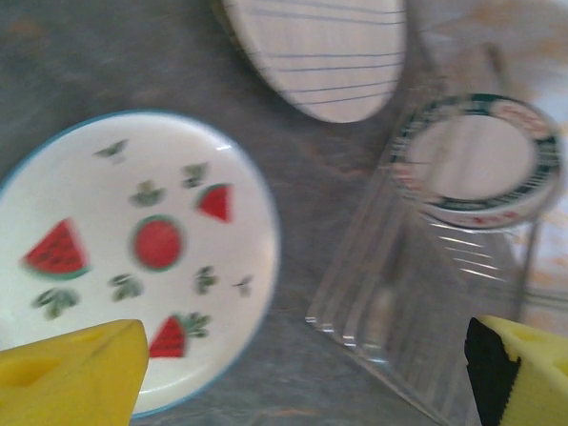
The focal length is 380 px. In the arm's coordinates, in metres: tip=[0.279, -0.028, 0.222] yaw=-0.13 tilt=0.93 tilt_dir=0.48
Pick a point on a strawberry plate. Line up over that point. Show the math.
Strawberry plate: pixel (140, 216)
Going straight down, the gripper lands at: (73, 263)
Gap right in the picture ≈ 0.041 m
Gap up in the picture ≈ 0.028 m
Picture right, in the arm's axes = (cos(yaw), sin(yaw)) = (cos(-0.13), sin(-0.13)) = (0.992, -0.130)
Picture up, in the arm's axes = (-sin(yaw), cos(yaw)) = (0.130, 0.992)
Move = gap right × picture right + gap up × picture up = 0.041 × (0.992, -0.130) + 0.028 × (0.130, 0.992) = (0.044, 0.022) m
New position = tip + move = (0.279, -0.028) + (0.044, 0.022) = (0.323, -0.006) m
Length of the move = √(0.044² + 0.022²) = 0.049 m
Lined up already (within 0.02 m)? 0.049 ≥ 0.02, so no
